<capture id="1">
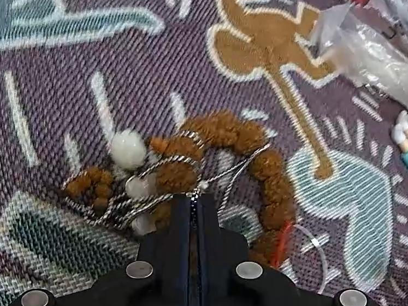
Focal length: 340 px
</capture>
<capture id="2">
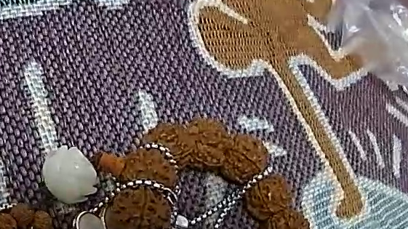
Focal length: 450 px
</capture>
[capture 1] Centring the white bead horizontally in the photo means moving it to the right.
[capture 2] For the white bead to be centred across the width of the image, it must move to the right.
